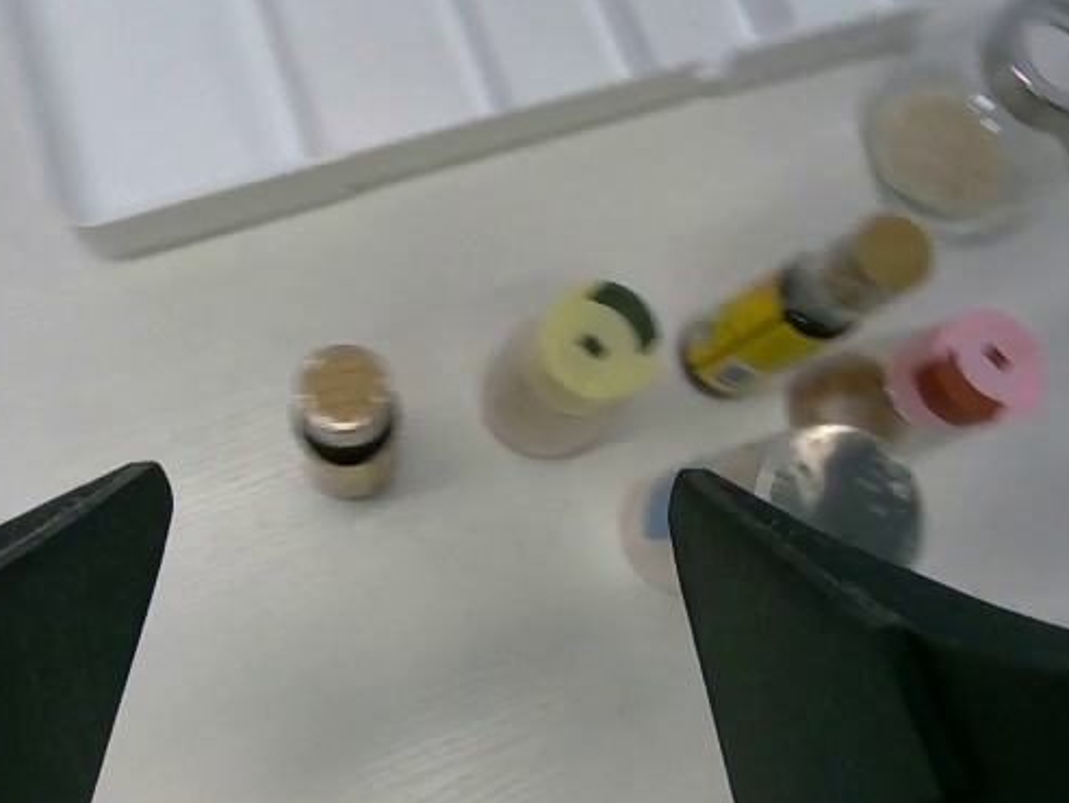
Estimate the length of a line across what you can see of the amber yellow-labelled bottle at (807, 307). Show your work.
Real size ≈ 3.5 cm
Endpoints: (784, 267), (829, 344)
Size in pixels = √((829 - 784)² + (344 - 267)²) = 89 px
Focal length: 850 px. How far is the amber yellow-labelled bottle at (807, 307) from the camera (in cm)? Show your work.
Depth = focal length × real size / size in pixels = 850 × 3.5 / 89 = 33.4 cm
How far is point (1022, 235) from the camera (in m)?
0.469
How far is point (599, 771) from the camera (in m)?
0.383
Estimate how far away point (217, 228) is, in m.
0.414
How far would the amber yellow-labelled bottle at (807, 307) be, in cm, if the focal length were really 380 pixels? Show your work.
Depth = focal length × real size / size in pixels = 380 × 3.5 / 89 = 14.9 cm
